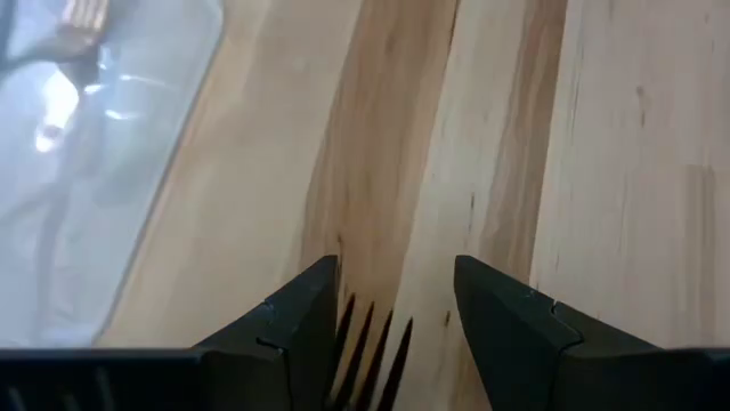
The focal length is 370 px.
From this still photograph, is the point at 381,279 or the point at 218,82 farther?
the point at 218,82

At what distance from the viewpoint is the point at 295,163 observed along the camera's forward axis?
14.7 centimetres

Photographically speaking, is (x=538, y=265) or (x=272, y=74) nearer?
(x=538, y=265)

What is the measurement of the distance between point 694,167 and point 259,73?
0.556 feet

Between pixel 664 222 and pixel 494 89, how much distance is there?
0.075 m

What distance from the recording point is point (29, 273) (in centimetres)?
14.6

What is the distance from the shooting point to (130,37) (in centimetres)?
17.1

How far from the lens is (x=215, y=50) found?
165mm

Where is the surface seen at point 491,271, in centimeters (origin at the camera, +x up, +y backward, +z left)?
(-1.6, -9.3, -3.1)

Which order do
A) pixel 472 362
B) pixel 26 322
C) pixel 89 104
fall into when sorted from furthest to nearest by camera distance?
pixel 89 104 → pixel 26 322 → pixel 472 362

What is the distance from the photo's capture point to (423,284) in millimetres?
129

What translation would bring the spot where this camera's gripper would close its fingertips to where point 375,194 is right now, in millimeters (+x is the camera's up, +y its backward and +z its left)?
(24, -30, 7)

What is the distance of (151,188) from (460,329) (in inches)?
5.22

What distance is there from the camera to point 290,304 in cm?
7.3

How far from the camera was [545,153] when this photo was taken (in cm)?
13.5

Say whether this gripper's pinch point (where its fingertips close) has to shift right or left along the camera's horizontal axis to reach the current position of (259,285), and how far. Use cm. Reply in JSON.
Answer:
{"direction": "left", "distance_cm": 5.0}

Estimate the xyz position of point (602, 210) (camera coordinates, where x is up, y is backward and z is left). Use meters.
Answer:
(-0.001, -0.128, -0.082)

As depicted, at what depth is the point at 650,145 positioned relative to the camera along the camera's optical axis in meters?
0.131

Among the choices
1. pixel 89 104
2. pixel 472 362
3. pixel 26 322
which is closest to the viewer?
pixel 472 362

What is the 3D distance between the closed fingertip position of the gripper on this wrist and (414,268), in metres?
0.022

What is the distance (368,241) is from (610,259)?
0.083m

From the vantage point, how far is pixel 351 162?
0.472 ft

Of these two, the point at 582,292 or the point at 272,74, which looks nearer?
the point at 582,292

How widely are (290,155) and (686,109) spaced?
14.8 centimetres

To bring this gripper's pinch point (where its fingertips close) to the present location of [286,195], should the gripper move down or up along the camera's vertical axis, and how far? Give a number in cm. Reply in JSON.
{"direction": "up", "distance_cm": 2.4}

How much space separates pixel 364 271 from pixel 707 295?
0.367 ft

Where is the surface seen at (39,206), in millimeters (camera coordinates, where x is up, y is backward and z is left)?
(1, -153, 138)
